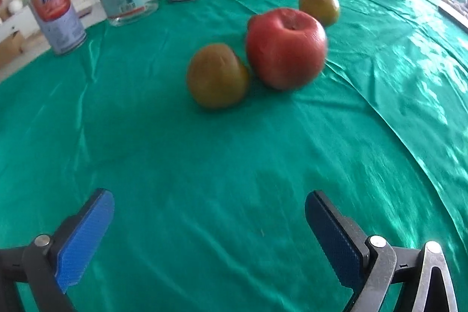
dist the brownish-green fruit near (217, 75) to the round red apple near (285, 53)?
5.1 centimeters
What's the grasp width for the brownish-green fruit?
4.4 centimeters
